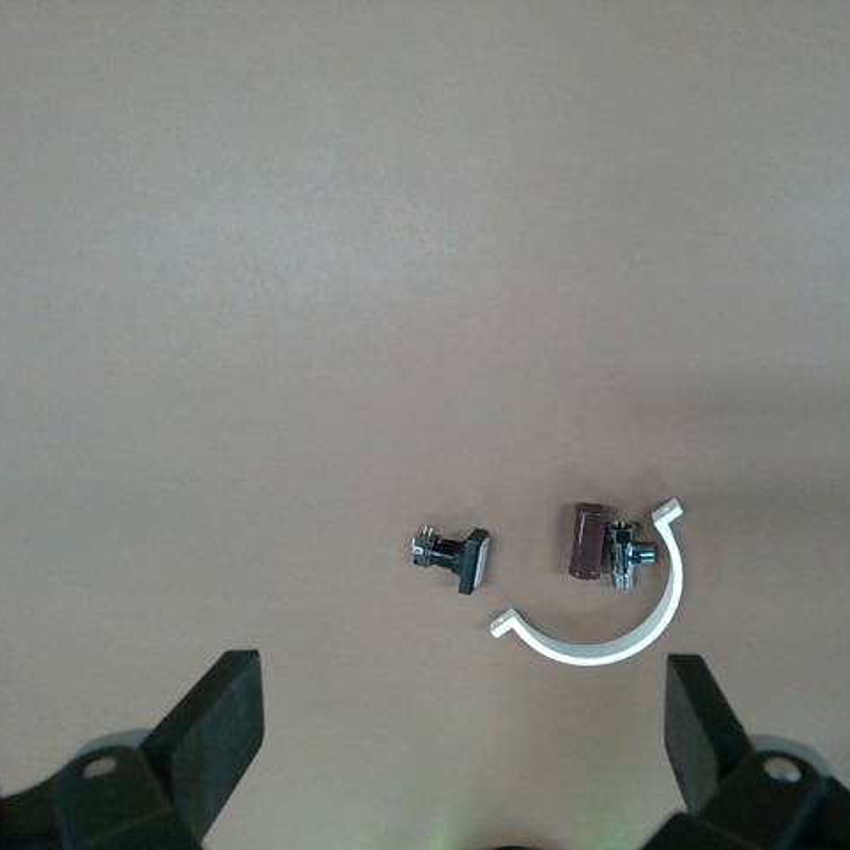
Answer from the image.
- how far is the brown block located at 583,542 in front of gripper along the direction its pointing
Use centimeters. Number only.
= 41
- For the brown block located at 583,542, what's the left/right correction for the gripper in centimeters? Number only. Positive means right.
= 7
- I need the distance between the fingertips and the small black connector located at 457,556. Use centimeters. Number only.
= 43
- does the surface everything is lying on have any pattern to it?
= no, it's a plain greyish-beige surface with just some soft shine and shadows.
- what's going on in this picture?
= a robot gripper is over a plain greyish-beige surface with a few small hardware parts on it, including a white curved piece, a brown cylinder, a metal fitting and a black component.
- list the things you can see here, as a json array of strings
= ["black push-button-like part", "dark brown cylinder", "shiny metal fitting", "white curved bracket", "two black gripper fingers", "plain flat surface"]
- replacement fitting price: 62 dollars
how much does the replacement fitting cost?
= the replacement fitting costs 62 dollars.
